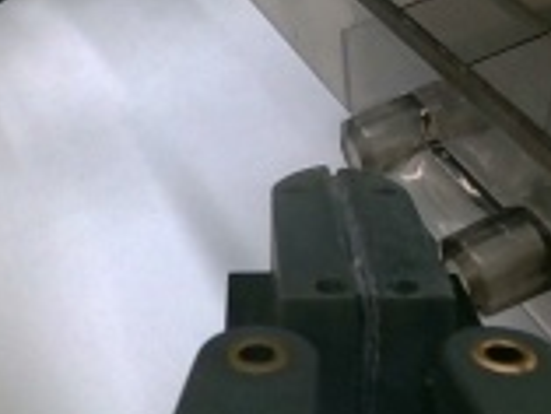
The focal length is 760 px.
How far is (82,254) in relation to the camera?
22.0 centimetres

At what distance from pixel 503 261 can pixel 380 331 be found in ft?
0.074

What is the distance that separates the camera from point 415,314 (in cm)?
7.8

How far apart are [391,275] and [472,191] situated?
0.031 m

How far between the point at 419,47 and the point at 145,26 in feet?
0.692

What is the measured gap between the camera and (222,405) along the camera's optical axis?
64 millimetres

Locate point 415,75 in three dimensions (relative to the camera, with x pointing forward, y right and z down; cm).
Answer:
(11.1, 2.0, -1.9)

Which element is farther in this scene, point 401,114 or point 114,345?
point 114,345

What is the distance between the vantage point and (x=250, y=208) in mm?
223

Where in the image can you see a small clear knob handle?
(454, 201)

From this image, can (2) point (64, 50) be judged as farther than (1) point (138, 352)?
Yes

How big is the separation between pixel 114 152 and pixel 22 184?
1.21 inches

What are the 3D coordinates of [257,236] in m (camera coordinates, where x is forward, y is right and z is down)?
(0.215, -0.005, 0.008)

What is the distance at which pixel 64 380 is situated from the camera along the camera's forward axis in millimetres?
192

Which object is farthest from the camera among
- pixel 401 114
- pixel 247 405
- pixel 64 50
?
pixel 64 50

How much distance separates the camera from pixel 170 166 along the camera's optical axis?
0.787ft

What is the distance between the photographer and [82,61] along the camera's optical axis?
28.8 centimetres

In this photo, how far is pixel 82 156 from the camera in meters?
0.249
